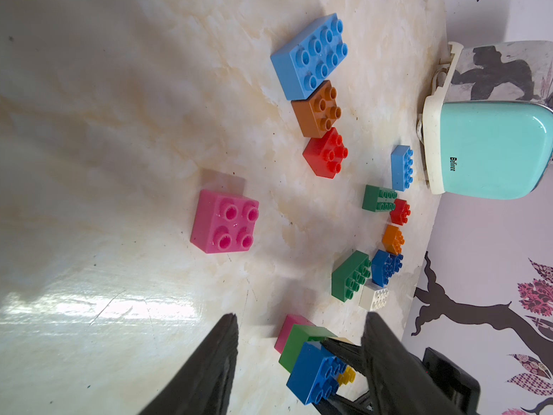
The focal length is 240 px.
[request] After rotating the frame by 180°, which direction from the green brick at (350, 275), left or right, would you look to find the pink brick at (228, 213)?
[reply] right
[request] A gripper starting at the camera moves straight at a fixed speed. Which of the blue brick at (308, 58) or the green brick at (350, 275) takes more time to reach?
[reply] the green brick
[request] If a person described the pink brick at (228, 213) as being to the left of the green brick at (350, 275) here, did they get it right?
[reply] yes
